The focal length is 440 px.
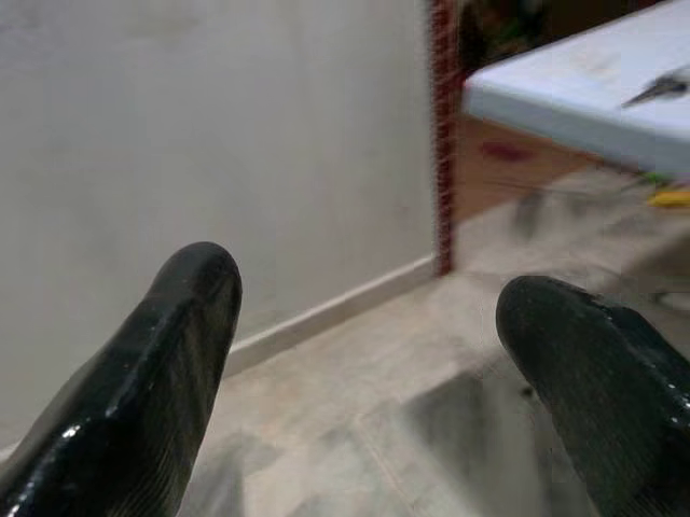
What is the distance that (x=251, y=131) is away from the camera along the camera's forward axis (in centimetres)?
87.7

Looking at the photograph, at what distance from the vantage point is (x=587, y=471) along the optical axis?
0.248ft

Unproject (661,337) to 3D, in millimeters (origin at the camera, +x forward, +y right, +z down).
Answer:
(70, 50, 12)

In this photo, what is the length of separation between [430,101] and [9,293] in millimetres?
951

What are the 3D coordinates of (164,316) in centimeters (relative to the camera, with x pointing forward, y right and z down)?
(6.9, -2.9, 0.9)

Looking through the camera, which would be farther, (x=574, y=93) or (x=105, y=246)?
(x=105, y=246)

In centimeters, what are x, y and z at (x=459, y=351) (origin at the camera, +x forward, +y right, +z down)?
(109.1, 27.5, 22.8)

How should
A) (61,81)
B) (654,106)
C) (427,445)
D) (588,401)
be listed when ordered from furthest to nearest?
(427,445), (61,81), (654,106), (588,401)

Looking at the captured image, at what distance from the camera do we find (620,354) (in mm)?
68

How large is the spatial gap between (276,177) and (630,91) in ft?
2.162

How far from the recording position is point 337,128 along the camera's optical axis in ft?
3.122

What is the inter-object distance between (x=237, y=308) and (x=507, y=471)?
3.044 feet

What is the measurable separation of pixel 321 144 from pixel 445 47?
13.50 inches

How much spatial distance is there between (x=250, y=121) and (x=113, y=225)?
33.6cm

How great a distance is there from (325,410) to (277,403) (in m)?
0.122

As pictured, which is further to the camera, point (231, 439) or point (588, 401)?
point (231, 439)

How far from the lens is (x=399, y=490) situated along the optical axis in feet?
2.850

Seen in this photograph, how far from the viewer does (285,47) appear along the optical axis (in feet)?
2.752

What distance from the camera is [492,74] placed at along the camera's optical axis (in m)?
0.562

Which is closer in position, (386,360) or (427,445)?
(427,445)

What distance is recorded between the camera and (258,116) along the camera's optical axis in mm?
870

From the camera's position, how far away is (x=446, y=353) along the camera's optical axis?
109.1 cm

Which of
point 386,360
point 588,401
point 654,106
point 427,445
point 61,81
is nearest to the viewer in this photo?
point 588,401
